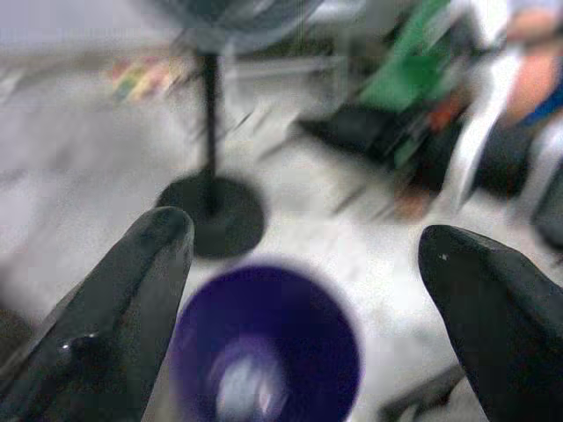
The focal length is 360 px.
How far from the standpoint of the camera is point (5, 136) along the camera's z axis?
955 mm

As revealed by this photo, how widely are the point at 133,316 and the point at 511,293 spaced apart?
0.067 m

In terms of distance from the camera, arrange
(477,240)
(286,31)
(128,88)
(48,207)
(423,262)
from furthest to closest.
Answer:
1. (128,88)
2. (48,207)
3. (286,31)
4. (423,262)
5. (477,240)

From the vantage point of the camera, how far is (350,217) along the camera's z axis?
1.043m

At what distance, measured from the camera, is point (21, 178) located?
2.959 feet

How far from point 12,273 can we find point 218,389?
535 millimetres

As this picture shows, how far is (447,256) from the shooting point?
9.1cm

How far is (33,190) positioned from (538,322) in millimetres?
1073

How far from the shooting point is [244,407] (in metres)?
0.729

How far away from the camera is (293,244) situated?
3.126 feet

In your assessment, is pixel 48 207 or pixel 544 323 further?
pixel 48 207

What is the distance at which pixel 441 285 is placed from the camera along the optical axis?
0.093 metres

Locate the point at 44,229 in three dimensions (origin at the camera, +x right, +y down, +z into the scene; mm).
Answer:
(-577, 48, 854)

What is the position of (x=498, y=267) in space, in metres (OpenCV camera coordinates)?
(0.042, 0.011, 0.071)

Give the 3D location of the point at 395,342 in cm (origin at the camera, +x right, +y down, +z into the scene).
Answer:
(26.7, 32.2, 87.2)

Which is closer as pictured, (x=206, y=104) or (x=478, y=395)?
(x=478, y=395)

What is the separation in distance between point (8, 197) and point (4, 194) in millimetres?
12

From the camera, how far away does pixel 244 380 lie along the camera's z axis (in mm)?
755

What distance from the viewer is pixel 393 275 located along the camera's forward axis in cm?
96.3

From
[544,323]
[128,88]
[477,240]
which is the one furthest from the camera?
[128,88]

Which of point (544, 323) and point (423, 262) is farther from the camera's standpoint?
point (423, 262)

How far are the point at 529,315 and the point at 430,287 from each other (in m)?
0.039

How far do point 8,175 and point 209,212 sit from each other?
0.519 metres
